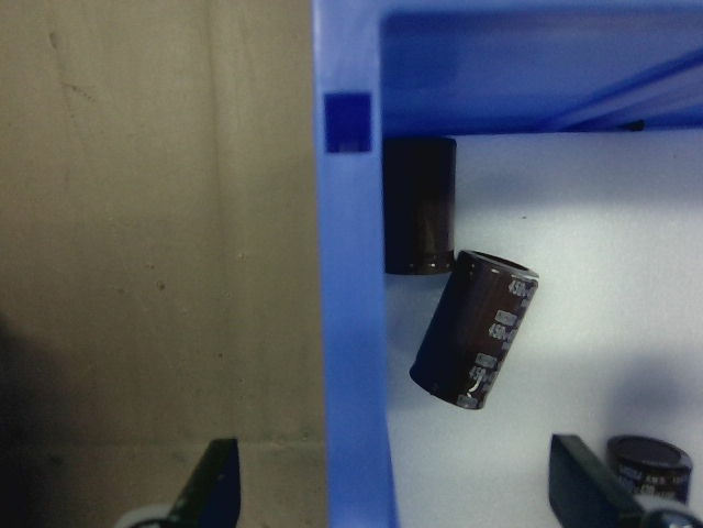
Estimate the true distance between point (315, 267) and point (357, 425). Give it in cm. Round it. approximately 13 cm
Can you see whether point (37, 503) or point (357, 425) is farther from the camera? point (37, 503)
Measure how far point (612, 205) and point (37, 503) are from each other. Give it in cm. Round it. approximately 29 cm
